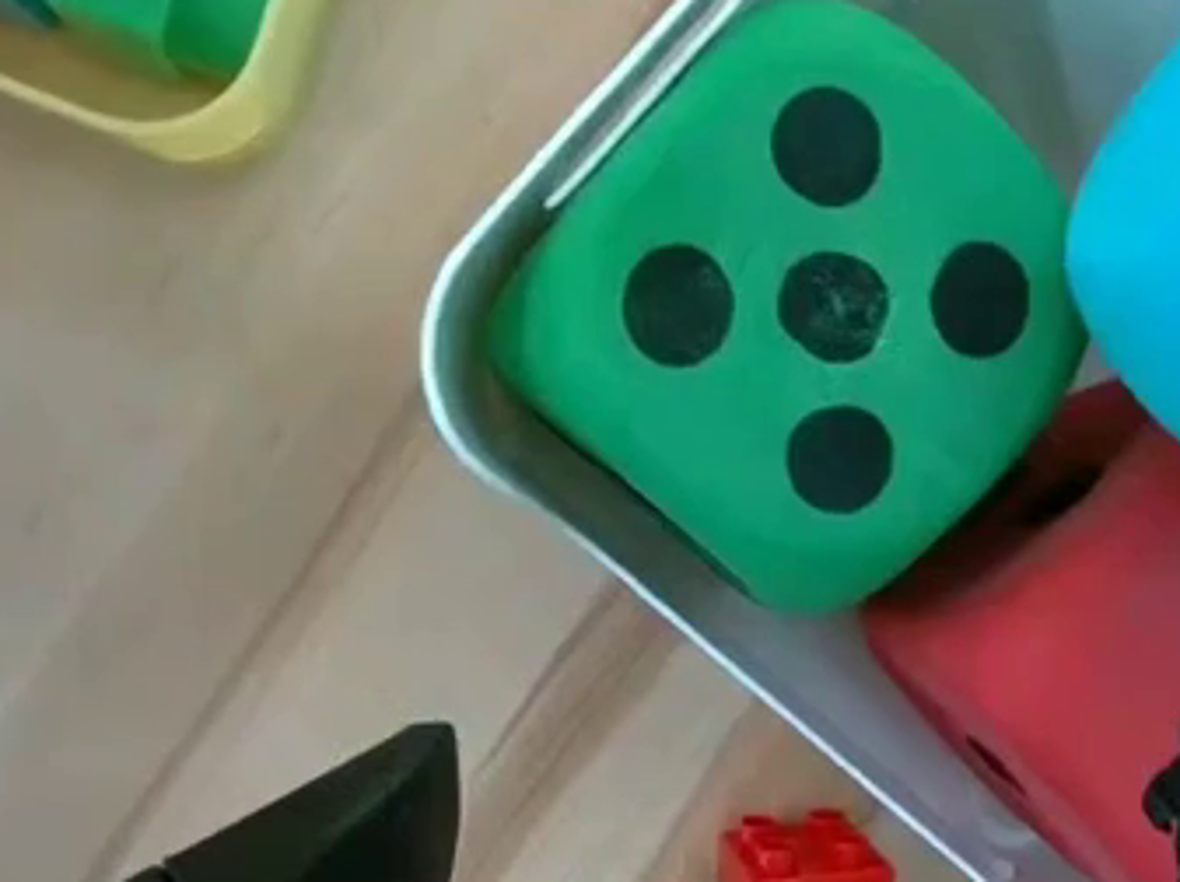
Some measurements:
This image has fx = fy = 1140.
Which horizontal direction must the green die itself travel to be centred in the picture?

Left

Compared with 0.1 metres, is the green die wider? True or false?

False

